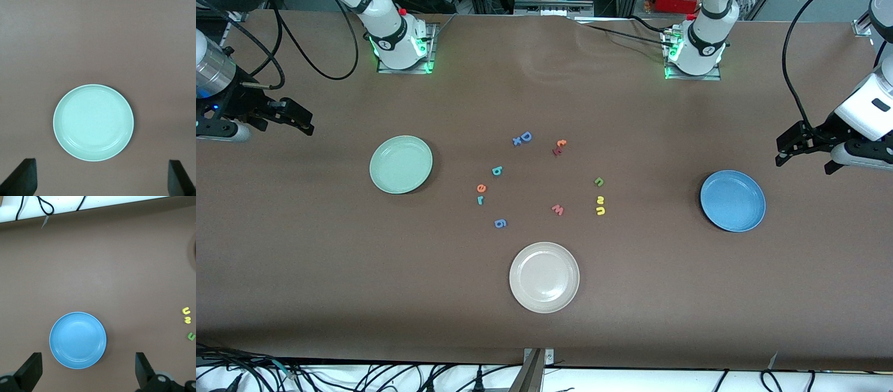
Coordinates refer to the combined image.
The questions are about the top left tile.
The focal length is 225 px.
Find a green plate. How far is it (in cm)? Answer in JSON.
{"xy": [94, 122], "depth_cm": 57.2}
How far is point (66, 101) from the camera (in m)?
0.551
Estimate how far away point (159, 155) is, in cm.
59.5
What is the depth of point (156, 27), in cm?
54.4
